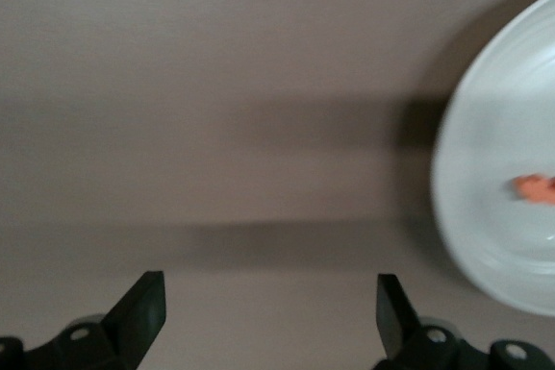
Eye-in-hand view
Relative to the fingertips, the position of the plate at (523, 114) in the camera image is higher.
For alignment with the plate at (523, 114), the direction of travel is right.
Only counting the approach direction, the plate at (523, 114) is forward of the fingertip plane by 0.054 metres.
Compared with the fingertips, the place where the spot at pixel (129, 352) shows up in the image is lower.
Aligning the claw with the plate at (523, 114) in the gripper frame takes 0.140 metres right and 0.073 metres up.
